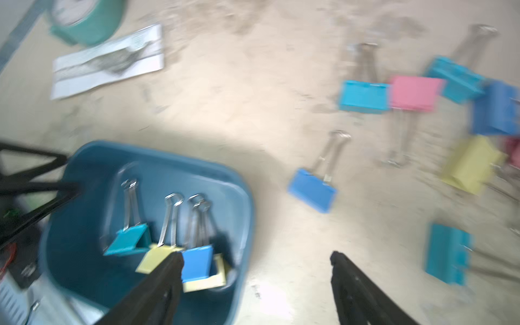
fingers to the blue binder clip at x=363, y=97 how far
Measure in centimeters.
21.5
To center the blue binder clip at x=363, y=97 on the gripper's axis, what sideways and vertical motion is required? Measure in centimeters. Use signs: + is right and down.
12.6, -5.4
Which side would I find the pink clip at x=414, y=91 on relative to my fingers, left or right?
right
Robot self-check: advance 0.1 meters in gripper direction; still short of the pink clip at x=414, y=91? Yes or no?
Yes.
